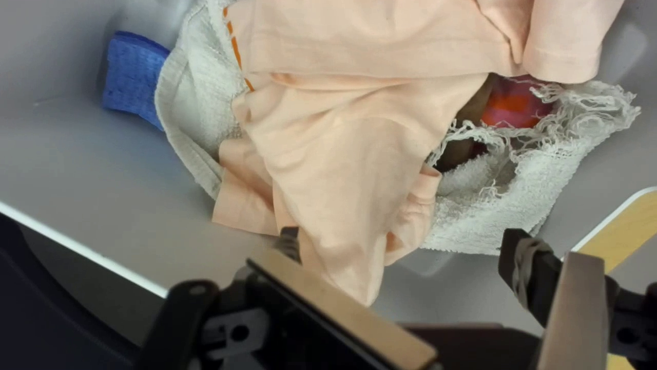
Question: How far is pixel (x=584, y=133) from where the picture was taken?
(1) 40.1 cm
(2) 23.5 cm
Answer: (2)

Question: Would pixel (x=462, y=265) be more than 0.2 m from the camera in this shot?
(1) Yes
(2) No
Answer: (1)

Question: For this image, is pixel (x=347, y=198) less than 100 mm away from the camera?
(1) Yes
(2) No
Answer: (2)

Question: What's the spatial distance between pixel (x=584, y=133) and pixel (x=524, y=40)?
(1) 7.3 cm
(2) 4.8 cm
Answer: (1)

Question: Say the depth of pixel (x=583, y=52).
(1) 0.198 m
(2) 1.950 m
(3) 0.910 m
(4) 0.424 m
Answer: (1)

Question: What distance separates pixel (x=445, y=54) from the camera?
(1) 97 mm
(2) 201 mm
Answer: (2)

